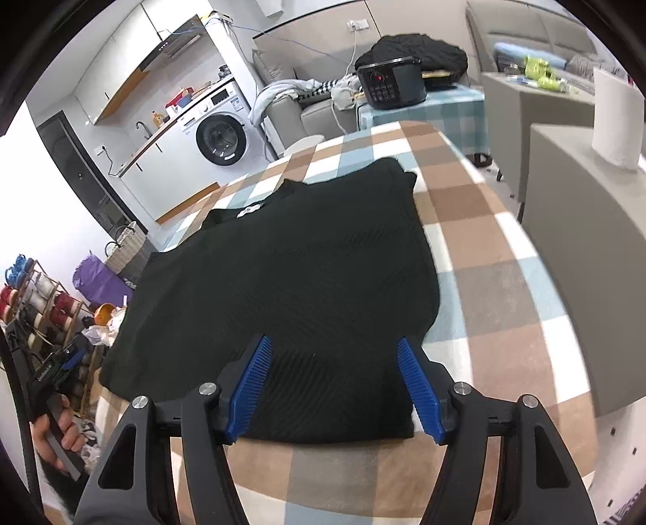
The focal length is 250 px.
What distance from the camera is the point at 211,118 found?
64.99 inches

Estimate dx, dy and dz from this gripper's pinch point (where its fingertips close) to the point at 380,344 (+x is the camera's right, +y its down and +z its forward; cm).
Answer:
(3.4, 1.3, 5.2)

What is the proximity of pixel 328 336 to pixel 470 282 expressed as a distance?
0.132 metres

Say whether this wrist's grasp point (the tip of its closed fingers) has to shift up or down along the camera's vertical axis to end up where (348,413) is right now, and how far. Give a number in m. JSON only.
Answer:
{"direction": "down", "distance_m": 0.058}

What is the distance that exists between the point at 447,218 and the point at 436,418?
23.6 cm

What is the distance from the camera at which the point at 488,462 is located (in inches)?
4.18

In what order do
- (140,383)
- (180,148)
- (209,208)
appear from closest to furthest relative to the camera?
(140,383) → (209,208) → (180,148)

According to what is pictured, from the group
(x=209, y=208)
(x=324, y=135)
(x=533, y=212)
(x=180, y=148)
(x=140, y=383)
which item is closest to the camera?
(x=140, y=383)

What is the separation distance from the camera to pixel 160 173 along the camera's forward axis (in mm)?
2218

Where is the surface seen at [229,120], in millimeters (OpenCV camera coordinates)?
(-888, -1347, 1655)

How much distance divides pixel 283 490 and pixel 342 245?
0.237m

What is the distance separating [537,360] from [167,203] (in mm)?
3496

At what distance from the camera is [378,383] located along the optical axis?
162 millimetres

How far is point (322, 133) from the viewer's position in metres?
1.555

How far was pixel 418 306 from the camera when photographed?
192 mm

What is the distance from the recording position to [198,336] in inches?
9.76

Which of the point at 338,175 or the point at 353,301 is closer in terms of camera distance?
the point at 353,301

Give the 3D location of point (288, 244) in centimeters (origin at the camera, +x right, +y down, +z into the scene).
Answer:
(-5.3, -4.0, 28.5)

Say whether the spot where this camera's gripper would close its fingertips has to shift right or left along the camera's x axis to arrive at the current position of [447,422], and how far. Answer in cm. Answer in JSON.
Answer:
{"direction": "right", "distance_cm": 3.5}

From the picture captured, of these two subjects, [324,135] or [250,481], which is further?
[324,135]

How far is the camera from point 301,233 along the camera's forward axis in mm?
292

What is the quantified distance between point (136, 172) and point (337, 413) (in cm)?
348.7

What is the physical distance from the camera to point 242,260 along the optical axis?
0.983 feet

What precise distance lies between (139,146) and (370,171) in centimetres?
340.9

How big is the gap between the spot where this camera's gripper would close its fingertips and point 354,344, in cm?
6.2

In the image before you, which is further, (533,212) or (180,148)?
(180,148)

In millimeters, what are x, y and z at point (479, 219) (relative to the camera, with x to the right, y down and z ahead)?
(159, -65, 234)
